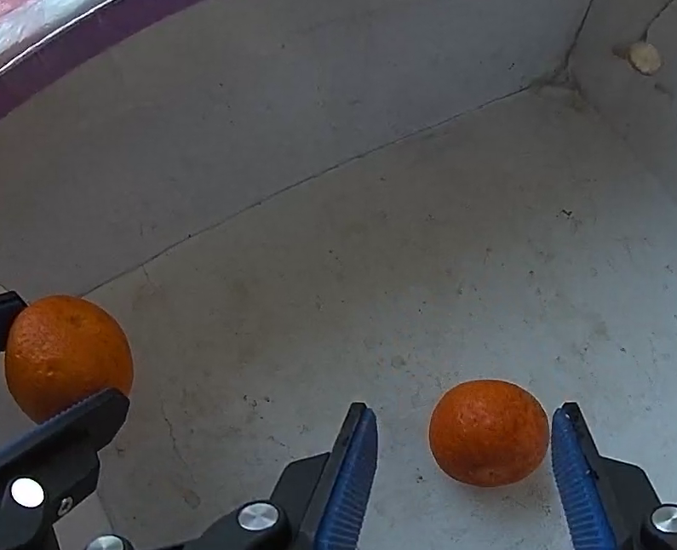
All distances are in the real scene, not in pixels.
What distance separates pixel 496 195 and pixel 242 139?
0.365 feet

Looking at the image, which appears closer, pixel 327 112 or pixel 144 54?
pixel 144 54

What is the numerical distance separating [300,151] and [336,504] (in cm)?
16.1

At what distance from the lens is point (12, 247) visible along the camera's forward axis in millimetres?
170

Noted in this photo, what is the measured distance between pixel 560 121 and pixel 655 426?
0.15 m

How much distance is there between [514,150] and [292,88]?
0.361 feet

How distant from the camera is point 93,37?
133mm

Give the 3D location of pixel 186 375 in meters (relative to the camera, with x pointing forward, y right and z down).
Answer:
(0.197, -0.061, 0.038)

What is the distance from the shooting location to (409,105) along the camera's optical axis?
0.22 meters

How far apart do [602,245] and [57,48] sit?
22.0 centimetres

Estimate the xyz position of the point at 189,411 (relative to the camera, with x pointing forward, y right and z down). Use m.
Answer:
(0.191, -0.059, 0.051)

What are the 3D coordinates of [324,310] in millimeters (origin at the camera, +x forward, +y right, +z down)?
(204, -5, 14)

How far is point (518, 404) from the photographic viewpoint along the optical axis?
0.15 m

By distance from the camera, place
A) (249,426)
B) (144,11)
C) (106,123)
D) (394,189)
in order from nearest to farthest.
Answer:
(144,11), (106,123), (249,426), (394,189)

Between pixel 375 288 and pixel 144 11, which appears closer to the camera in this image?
pixel 144 11

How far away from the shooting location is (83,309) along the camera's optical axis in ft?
0.45

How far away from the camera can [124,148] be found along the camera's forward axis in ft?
0.56

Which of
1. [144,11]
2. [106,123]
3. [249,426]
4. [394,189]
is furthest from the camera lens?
[394,189]

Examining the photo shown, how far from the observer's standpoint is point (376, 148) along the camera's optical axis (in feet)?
0.77

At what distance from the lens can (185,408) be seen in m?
0.19

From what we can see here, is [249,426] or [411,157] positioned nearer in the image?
[249,426]

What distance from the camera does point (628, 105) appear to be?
0.709 feet

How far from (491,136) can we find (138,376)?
7.48 inches
